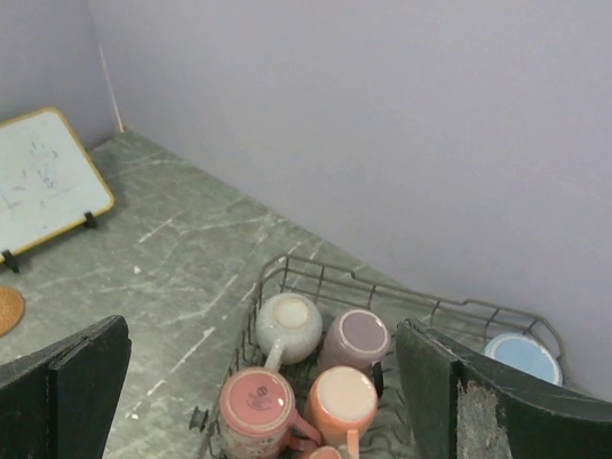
Q1. Could you tell me the width of the pink face-printed cup near <260, 417>, in mm? A rough figure will do. Digits only.
A1. 89

Q2. i need the depth for the pink face-printed cup near <260, 417>
Answer in mm. A rough figure will do. Digits only.
A2. 502

